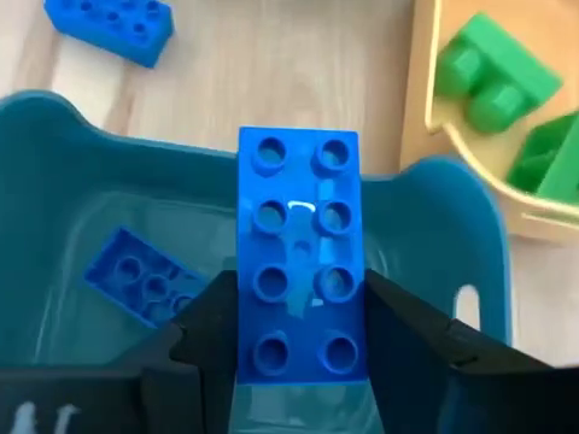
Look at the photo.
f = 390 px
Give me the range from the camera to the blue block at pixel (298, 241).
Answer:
approx. 9.3 centimetres
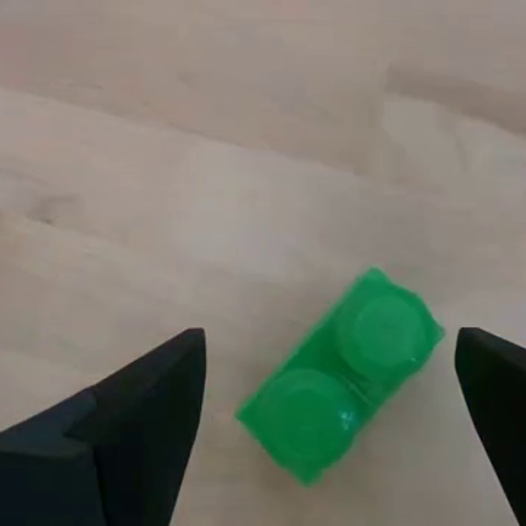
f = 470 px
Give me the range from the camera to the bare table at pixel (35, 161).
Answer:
approx. 16.8 centimetres
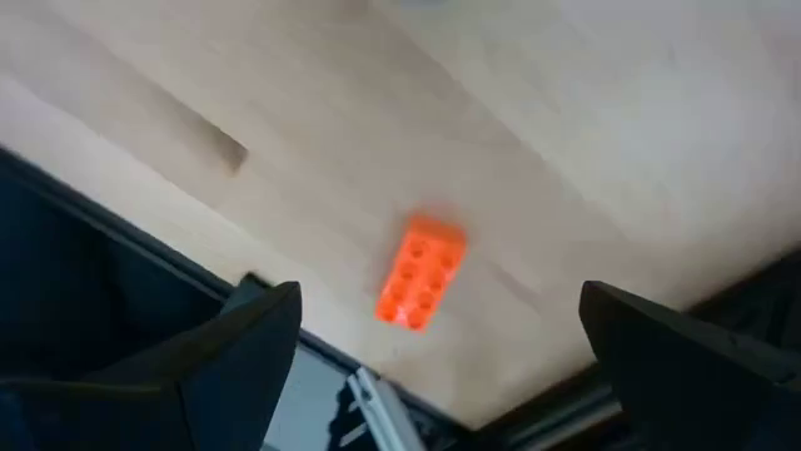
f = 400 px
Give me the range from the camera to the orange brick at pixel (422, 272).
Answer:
approx. 21.5 centimetres
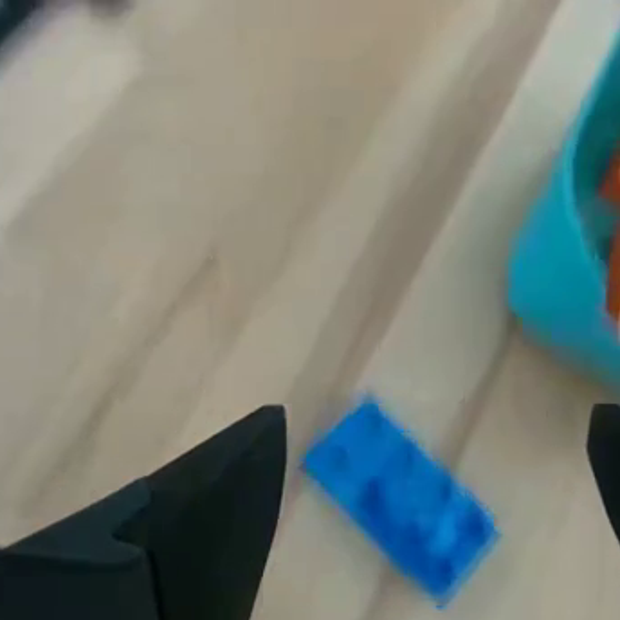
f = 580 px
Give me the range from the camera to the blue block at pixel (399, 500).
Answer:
approx. 18.3 centimetres
